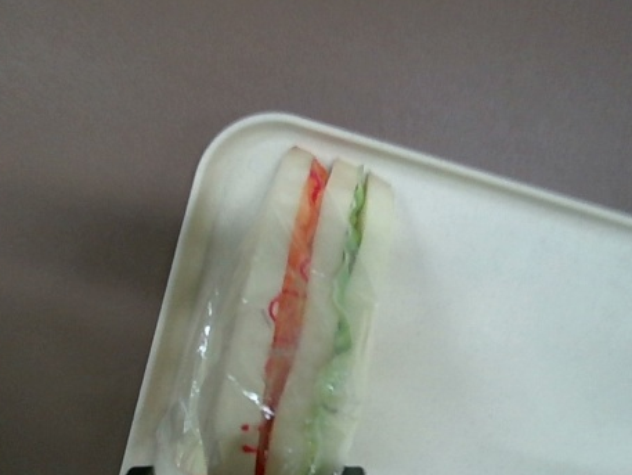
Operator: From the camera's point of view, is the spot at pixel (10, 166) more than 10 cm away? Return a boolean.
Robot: true
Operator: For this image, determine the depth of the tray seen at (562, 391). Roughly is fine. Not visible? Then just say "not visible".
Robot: 24 cm
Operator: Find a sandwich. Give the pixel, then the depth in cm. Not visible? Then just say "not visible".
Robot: (298, 346), 16 cm
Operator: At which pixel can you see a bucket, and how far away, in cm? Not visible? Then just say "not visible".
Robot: not visible
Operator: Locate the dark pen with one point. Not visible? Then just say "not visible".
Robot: not visible
